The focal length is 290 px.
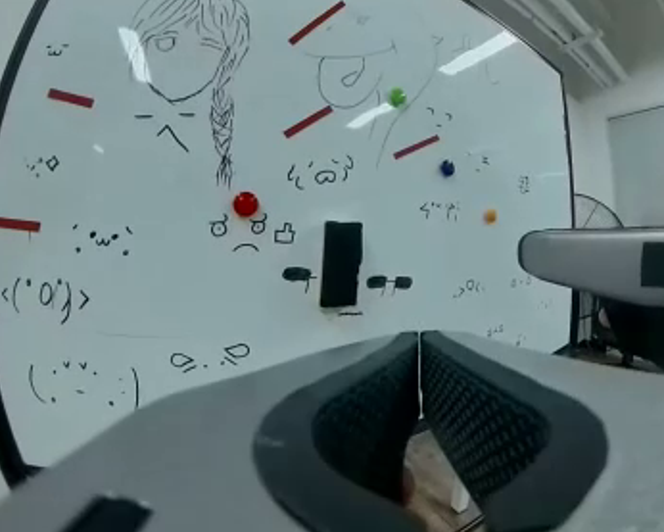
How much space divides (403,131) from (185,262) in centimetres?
36.0

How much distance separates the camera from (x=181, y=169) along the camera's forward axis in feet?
1.06

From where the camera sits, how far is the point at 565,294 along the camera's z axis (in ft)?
2.15

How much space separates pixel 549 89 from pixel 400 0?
0.55m

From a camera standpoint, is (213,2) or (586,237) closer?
(586,237)

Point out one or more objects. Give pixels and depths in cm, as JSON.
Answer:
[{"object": "black eraser", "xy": [342, 266], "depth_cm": 39.2}, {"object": "whiteboard", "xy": [162, 323], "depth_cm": 34.1}, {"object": "red magnet", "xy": [244, 204], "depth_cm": 34.5}]

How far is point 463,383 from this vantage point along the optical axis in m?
0.09

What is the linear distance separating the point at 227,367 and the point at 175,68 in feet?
1.20

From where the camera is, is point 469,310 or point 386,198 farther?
point 469,310

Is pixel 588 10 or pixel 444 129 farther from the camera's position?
pixel 588 10

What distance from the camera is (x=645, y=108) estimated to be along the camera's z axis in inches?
52.68

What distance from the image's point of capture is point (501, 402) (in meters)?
0.07

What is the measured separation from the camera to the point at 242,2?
0.993 ft

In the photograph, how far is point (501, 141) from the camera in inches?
19.75

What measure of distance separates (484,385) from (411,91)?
0.48 m

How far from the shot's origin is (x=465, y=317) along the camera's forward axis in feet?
1.66

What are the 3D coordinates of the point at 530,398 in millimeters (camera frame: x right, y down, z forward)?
(46, 36, 61)

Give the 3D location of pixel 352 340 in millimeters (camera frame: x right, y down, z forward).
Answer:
(27, 108, 429)
